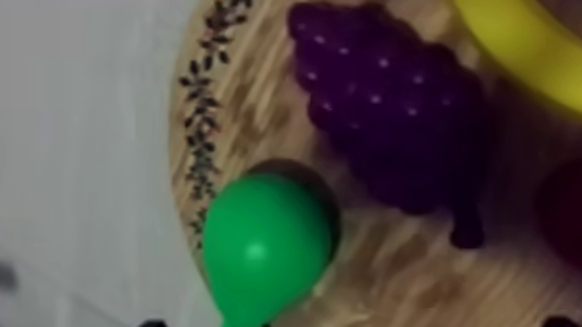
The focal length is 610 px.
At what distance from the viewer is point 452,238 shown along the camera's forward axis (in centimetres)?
25.4

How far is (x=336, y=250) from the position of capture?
31.6cm

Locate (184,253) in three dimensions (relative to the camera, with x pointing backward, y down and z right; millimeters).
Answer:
(-372, 55, -67)

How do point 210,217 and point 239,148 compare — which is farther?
point 239,148

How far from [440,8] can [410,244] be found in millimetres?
115

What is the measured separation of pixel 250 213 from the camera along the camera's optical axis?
0.282 metres

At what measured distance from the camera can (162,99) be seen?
1.200 ft

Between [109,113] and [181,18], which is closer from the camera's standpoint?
[181,18]

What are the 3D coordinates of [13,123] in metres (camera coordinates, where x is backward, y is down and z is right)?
(-0.449, -0.034, -0.222)

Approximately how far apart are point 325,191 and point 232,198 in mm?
53

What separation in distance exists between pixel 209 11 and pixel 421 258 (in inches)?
6.90

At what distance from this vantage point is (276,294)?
11.25 inches

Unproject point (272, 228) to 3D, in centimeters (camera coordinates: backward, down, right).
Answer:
(-28.0, 3.0, -0.9)

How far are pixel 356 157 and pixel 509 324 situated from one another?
0.112 meters

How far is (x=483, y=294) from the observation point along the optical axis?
10.90 inches

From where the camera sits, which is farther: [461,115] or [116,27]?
[116,27]

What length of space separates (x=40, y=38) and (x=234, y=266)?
0.255 metres

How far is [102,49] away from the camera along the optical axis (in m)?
0.388

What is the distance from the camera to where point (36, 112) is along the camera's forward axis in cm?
43.1

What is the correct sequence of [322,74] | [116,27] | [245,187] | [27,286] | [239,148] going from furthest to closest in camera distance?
[27,286] > [116,27] > [239,148] > [245,187] > [322,74]

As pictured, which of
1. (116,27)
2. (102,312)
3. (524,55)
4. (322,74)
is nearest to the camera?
(524,55)

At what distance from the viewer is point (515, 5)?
227mm

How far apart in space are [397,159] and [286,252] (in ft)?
0.240
